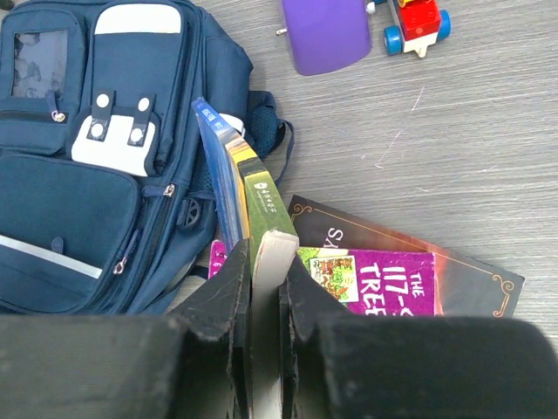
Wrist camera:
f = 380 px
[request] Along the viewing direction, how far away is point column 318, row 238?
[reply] 0.356 metres
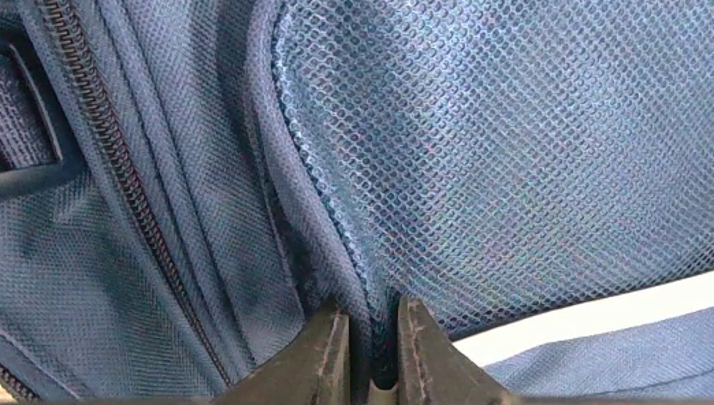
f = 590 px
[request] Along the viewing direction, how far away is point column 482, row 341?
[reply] 0.154 metres
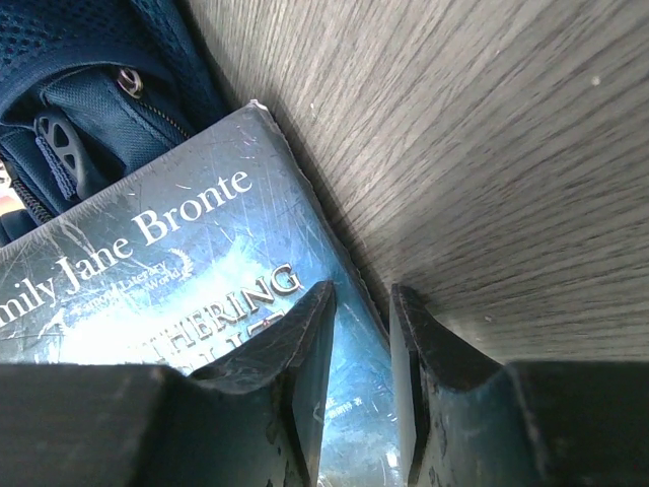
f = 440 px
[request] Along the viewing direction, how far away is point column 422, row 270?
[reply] 0.133 metres
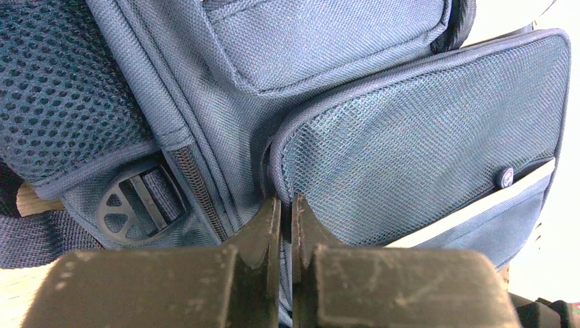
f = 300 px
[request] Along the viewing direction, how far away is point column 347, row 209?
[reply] 0.140 metres
